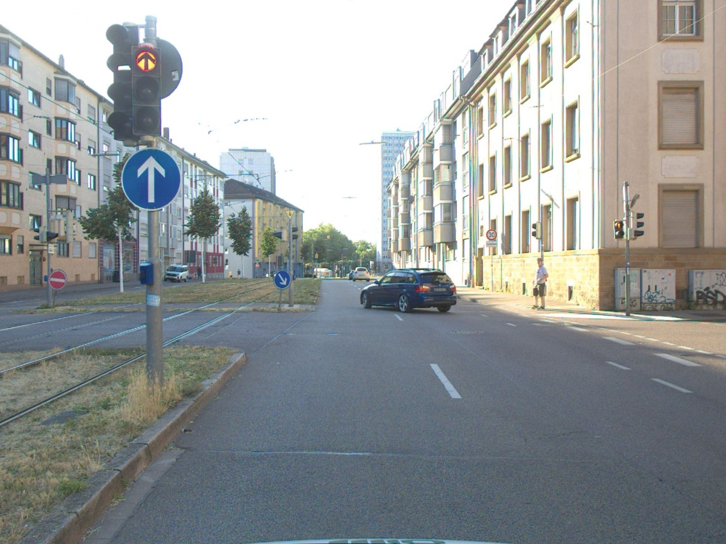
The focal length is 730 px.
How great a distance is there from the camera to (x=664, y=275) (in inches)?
981

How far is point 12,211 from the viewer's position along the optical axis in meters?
45.0

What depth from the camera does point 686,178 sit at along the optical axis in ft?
83.4

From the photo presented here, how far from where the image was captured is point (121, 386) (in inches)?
332

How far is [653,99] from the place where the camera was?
2536 centimetres

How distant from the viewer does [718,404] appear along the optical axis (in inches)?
335

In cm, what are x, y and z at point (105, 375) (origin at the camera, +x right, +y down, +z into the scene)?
(-336, 129, 952)

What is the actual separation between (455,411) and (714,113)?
21.8m

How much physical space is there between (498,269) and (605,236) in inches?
567

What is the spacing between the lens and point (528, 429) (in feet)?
23.1

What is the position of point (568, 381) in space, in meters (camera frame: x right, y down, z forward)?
(2.81, 1.43, 10.07)

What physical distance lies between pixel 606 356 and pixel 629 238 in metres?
11.7

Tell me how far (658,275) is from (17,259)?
39.6 meters

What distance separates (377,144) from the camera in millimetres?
42501

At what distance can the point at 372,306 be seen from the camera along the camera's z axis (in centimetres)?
2682

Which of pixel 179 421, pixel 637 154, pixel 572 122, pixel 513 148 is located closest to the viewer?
pixel 179 421

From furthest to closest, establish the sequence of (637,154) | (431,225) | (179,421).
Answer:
1. (431,225)
2. (637,154)
3. (179,421)

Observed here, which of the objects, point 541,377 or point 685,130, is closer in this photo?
point 541,377

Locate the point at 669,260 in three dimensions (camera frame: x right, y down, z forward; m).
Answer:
(10.52, -0.38, 25.36)

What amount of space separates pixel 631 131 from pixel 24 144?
3962cm

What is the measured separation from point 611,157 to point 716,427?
767 inches

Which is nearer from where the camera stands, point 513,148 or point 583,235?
point 583,235

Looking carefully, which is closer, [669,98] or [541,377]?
[541,377]
